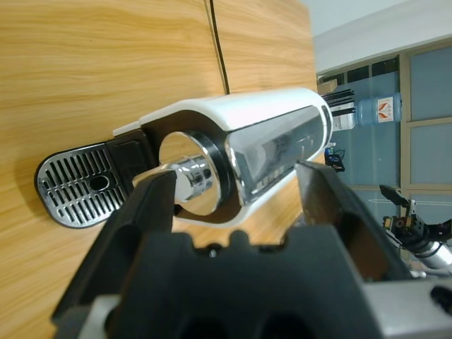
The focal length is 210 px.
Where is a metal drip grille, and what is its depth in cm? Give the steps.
Location: (80, 191)
Opposite edges: (64, 152), (94, 223)
Size in the image = √((94 − 64)² + (223 − 152)²) = 77 px
Real size ≈ 8.1 cm
Distance from the camera = focal length × real size ÷ size in the image = 210 × 8.1 ÷ 77 = 22.1 cm
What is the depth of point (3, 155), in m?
0.194
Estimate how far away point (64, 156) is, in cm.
21.3
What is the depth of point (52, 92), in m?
0.223
